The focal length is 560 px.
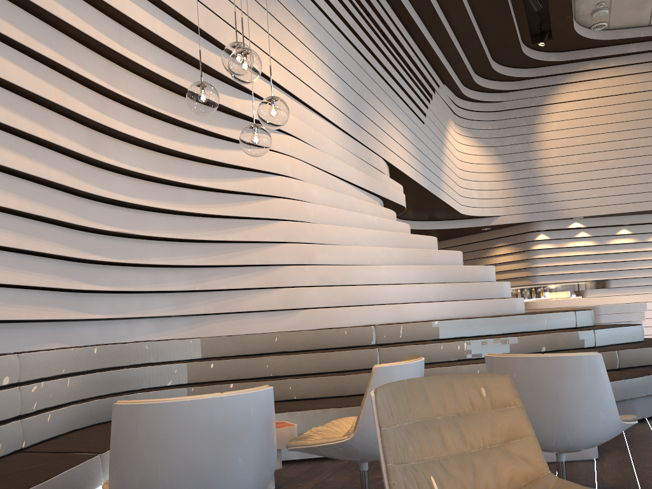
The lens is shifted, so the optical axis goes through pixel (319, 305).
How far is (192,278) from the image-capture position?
4.21 metres

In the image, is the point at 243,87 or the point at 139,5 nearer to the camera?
the point at 139,5

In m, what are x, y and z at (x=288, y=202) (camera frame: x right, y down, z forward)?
(-0.25, -0.83, 4.55)

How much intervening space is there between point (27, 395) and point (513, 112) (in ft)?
36.3

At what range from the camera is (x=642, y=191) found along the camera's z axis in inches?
433

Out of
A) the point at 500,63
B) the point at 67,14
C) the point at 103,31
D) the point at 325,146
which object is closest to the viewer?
the point at 67,14

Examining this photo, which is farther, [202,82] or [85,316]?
[85,316]

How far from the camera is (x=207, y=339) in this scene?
4.34 m

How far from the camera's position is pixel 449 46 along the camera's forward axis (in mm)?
9386

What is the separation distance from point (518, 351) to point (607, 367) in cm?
76

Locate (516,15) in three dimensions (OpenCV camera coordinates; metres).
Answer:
(3.35, -4.94, 9.58)

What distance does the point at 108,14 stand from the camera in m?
3.05

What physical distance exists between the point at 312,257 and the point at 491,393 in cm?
292

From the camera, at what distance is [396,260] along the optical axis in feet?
17.4

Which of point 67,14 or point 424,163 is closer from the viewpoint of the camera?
point 67,14

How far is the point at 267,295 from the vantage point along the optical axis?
4460 mm

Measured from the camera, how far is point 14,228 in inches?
112

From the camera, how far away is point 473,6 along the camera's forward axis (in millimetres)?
8859

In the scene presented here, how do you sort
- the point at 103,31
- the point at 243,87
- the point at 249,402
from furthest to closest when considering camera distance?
the point at 243,87 → the point at 103,31 → the point at 249,402

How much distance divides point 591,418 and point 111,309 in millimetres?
2992

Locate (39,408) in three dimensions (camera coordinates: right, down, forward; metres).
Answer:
(-1.61, 0.59, 3.23)

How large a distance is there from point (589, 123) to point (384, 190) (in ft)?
23.0

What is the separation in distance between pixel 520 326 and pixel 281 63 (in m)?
3.13
